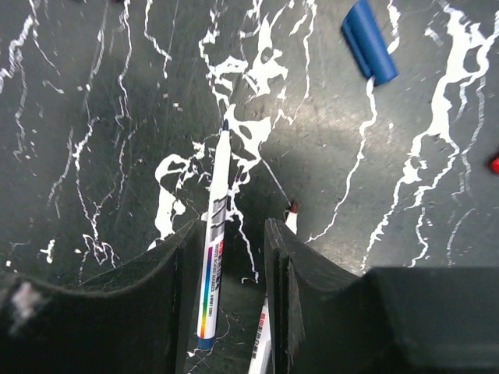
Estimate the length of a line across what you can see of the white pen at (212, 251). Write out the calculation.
Physical size ≈ 13.7 cm
Endpoints: (204, 349), (225, 119)
Apparent size = √((225 - 204)² + (349 - 119)²) = 231 px
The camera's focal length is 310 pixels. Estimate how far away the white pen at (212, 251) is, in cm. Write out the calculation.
Distance from the camera = focal length × physical size / apparent size = 310 × 13.7 / 231 = 18.4 cm
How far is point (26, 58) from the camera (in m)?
0.180
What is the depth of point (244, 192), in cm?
17.7
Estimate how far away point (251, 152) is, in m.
0.174
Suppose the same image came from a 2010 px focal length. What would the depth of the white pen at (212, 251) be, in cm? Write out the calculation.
Distance from the camera = focal length × physical size / apparent size = 2010 × 13.7 / 231 = 119.2 cm
